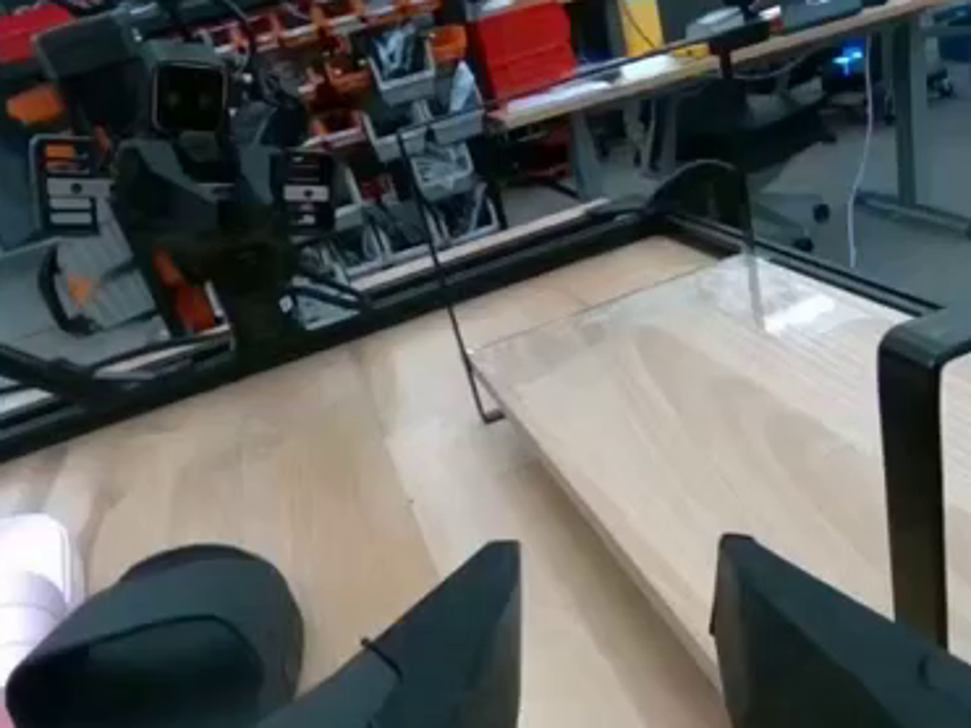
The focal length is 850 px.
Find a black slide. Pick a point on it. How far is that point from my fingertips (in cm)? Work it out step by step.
Where the fingertips would meet: pixel (615, 572), depth ~ 10.9 cm
Black slide: pixel (163, 637), depth ~ 33.0 cm
Ahead = object depth - fingertip depth = 33.0 - 10.9 = 22.1 cm
Right of the fingertips ~ -15.6 cm
Down from the fingertips ~ 6.4 cm
Straight-line distance = sqrt(ahead**2 + right**2 + down**2) = sqrt(22.1**2 + (-15.6)**2 + 6.4**2) = 27.8 cm
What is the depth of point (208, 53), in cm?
53.6
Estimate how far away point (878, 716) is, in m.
0.063
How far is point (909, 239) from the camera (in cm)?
286.2
